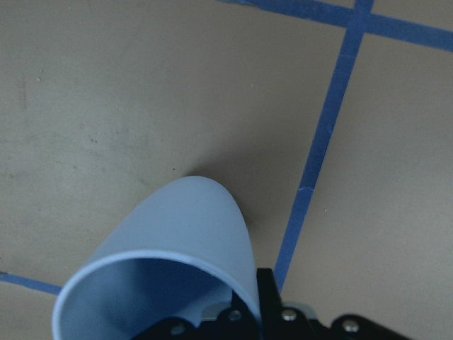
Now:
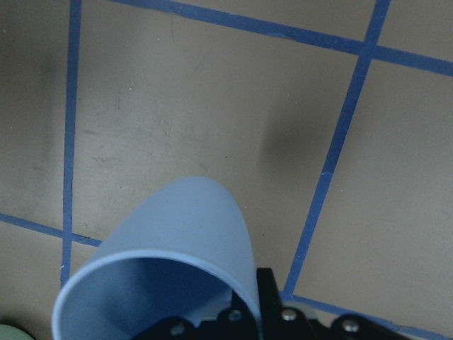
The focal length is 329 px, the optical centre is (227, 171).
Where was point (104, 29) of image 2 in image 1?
out of view
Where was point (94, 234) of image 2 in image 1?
[12, 268]
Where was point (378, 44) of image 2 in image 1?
[372, 12]
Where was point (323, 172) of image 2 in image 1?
[301, 187]
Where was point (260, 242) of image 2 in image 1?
hidden
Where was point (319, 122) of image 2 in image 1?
[294, 121]
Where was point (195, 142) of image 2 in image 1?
[130, 150]
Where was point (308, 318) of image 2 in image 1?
on the gripper
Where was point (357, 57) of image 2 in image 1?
[344, 30]
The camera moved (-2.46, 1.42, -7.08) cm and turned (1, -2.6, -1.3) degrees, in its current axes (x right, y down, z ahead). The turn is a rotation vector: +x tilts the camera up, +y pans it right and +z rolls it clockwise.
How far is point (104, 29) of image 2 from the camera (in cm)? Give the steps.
Same point in image 1: out of view, so can't triangulate
Estimated depth ≈ 26.9 cm
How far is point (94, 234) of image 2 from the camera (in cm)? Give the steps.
Same point in image 1: (12, 268)
Lens distortion: small
Corrected for the turn = (12, 268) rotated by (-1, 2.6, 1.3) degrees = (30, 267)
Parallax in x = 30 − 94 = -64 px
Pixels from centre = 30 − 227 = -197 px
Depth = (focal length × move right − pixels from centre × move ahead) ÷ parallax = (329 × (-2.46) − (-197) × (-7.08)) ÷ (-64) = (-809.34 − 1394.76) ÷ (-64) = -2204.1 ÷ (-64) = 34.4 cm
